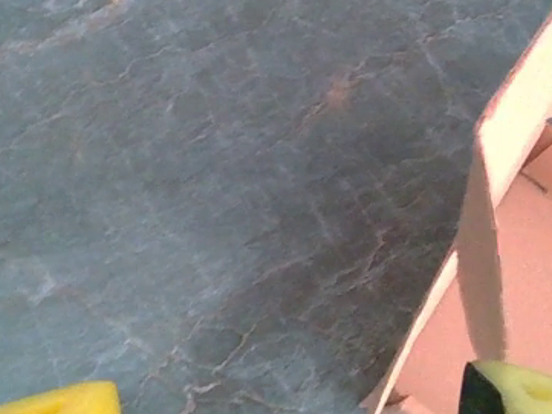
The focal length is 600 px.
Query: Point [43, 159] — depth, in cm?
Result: Roughly 24 centimeters.
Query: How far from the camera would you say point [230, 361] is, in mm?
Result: It's 238 millimeters away.
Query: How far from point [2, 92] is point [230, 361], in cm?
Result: Estimated: 14 centimeters.
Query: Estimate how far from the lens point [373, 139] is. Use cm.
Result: It's roughly 29 centimeters from the lens.
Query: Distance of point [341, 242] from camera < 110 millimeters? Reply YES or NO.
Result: NO
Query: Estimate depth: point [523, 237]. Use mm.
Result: Point [523, 237] sits about 287 millimeters away.
